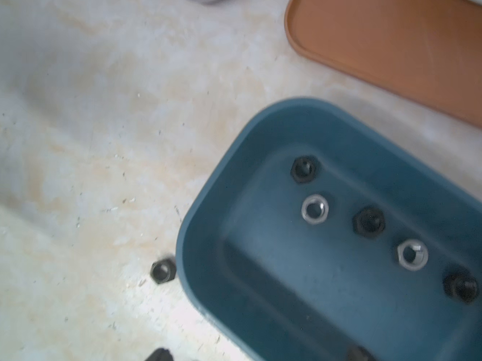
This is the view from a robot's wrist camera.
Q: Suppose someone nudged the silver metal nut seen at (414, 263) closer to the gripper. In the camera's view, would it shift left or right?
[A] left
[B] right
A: [A]
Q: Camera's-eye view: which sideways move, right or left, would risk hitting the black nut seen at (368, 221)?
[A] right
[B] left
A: [A]
